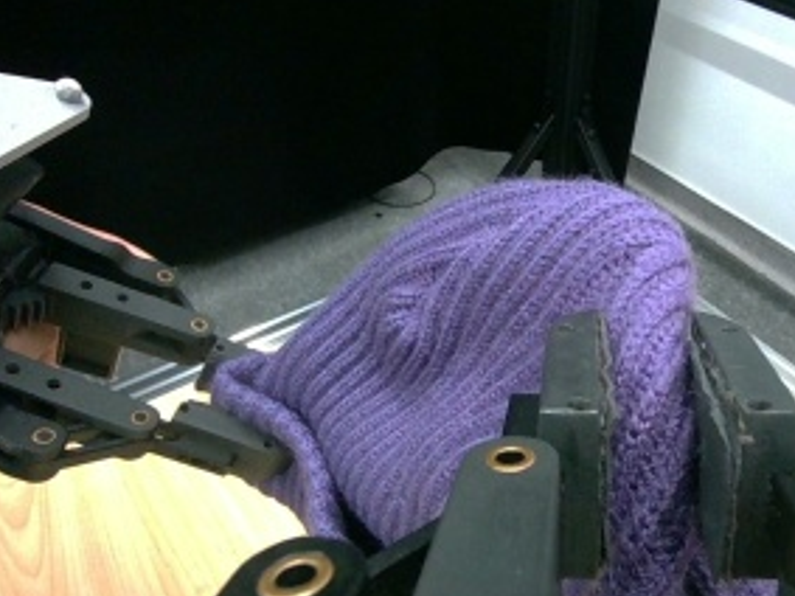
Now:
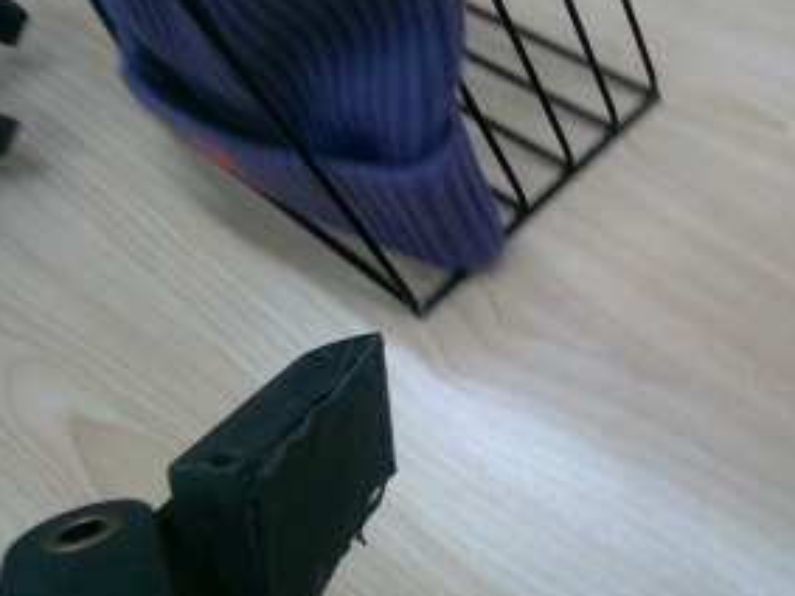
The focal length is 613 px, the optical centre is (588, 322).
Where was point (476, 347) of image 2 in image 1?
out of view
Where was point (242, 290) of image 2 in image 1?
out of view
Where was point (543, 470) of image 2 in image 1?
out of view
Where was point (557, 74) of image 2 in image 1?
out of view
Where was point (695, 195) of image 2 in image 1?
out of view
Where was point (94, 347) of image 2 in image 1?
out of view
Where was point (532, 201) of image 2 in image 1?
out of view
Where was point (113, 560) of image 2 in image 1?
on the gripper
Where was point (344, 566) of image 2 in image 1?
out of view
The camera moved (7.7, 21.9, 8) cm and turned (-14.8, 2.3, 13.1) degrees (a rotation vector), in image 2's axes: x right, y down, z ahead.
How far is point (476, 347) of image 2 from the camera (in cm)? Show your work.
Same point in image 1: out of view, so can't triangulate
Depth by eye: about 22.8 cm
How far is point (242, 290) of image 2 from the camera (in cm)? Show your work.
Same point in image 1: out of view, so can't triangulate
Depth by eye: about 24.5 cm
